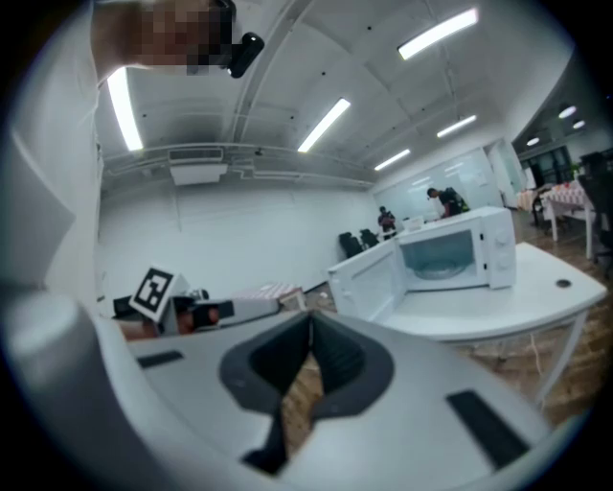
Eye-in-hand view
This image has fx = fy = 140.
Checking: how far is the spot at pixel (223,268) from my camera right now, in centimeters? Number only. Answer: 245.6
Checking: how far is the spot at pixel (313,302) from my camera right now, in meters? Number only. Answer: 2.629
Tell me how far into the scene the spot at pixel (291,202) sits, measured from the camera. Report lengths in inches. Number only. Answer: 141.5
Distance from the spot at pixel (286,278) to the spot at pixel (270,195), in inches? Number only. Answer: 79.0
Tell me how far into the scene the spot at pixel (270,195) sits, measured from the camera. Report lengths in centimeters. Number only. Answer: 334.7
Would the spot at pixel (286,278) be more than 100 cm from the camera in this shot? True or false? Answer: True
